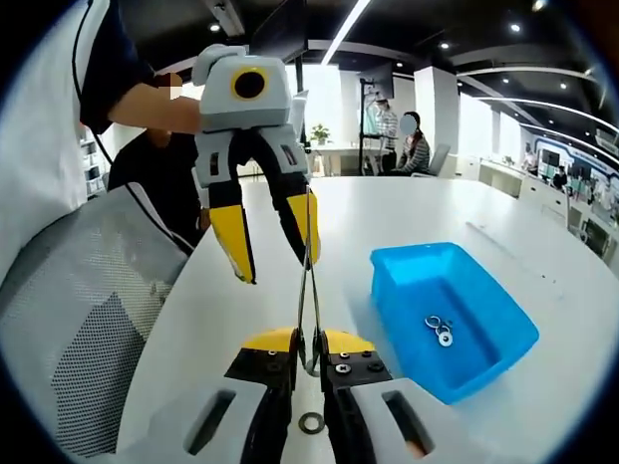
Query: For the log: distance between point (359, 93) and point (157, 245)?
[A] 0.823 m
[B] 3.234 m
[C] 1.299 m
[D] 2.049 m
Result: [D]
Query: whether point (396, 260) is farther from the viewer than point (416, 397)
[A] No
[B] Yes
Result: [B]
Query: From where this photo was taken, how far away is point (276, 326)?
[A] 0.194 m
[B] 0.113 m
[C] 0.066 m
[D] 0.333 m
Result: [A]
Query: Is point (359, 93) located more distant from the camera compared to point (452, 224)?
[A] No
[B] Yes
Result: [B]
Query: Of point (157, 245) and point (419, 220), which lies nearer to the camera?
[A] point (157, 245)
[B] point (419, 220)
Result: [A]
